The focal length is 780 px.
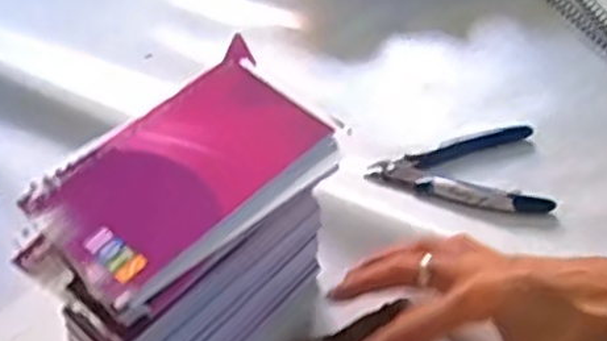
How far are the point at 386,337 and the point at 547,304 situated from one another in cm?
8.3

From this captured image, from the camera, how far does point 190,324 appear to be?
17.44 inches

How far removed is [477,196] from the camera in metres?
0.513

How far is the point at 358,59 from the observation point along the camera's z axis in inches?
24.61

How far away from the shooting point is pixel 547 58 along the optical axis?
59.9 centimetres

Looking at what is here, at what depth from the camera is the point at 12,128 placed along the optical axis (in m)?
0.597

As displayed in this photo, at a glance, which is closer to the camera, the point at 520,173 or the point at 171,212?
the point at 171,212

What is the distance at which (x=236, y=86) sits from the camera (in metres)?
0.405

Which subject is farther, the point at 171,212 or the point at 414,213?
the point at 414,213

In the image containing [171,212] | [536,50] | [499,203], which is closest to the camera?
[171,212]

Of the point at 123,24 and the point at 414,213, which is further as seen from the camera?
the point at 123,24

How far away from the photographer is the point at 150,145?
384 millimetres

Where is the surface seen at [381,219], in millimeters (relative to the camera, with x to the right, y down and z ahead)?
(51, 31, 510)

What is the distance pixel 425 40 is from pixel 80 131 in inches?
10.81

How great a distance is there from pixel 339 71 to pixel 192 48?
0.421 ft

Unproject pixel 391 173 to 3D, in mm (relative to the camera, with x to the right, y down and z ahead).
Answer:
(61, 2, 537)

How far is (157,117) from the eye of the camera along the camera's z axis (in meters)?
0.394

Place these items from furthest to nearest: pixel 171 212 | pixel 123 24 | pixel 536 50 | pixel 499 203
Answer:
pixel 123 24 → pixel 536 50 → pixel 499 203 → pixel 171 212

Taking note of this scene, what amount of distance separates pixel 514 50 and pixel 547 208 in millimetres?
159

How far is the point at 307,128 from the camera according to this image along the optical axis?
1.266 feet

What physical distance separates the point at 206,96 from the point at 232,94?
0.013 metres

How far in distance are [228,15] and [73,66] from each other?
0.458ft

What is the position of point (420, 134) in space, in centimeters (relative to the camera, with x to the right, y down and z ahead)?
(8.6, -2.6, 56.4)
